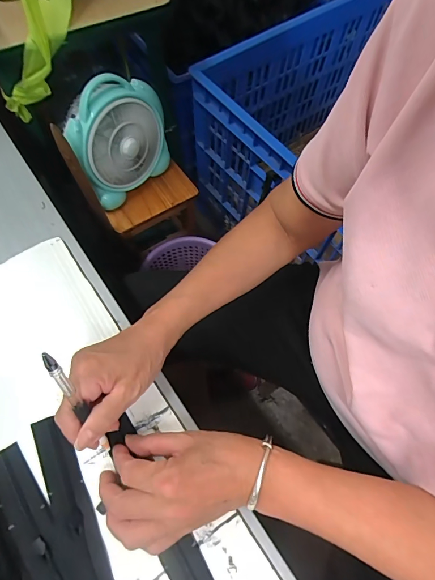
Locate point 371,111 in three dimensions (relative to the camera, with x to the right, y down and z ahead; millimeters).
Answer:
(101, -117, 229)

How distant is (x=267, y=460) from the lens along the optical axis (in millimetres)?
293

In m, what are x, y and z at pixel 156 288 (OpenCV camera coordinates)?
(-0.097, -0.003, 0.556)

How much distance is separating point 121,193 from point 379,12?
96.8cm

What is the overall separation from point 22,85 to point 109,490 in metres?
0.673

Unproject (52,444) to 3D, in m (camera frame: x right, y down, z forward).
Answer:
(-0.155, 0.146, 0.329)

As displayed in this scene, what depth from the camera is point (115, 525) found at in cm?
27.9

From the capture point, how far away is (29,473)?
1.054 feet

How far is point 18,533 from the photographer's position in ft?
0.978

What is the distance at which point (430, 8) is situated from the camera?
180 millimetres

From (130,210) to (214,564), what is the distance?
0.702 metres

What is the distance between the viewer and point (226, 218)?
1.105 metres

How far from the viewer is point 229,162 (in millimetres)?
908

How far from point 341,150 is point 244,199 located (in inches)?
27.47

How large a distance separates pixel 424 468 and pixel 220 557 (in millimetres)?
190

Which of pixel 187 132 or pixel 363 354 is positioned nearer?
pixel 363 354

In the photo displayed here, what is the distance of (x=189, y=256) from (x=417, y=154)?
0.802 m

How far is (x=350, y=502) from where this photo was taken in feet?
0.913

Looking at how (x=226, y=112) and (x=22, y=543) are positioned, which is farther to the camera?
(x=226, y=112)

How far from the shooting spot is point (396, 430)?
0.308 metres

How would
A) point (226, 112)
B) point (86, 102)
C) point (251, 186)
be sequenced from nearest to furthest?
1. point (86, 102)
2. point (226, 112)
3. point (251, 186)

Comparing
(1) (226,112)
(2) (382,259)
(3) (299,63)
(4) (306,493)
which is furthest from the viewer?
(3) (299,63)

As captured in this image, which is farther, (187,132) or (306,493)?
(187,132)
